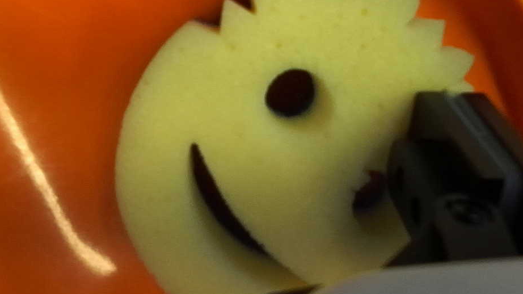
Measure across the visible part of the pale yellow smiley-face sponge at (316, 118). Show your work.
Real size: about 9.9 cm
Edges: (134, 244), (443, 32)
Size in pixels = sqrt((443 - 134)^2 + (244 - 32)^2) = 375 px
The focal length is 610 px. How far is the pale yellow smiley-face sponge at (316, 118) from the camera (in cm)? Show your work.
Distance = focal length * real size / size in pixels = 610 * 9.9 / 375 = 16.1 cm
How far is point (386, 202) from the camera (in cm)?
16.7
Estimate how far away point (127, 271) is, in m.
0.212
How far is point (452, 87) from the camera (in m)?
0.153
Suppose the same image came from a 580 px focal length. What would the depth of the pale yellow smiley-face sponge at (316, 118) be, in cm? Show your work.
Distance = focal length * real size / size in pixels = 580 * 9.9 / 375 = 15.3 cm
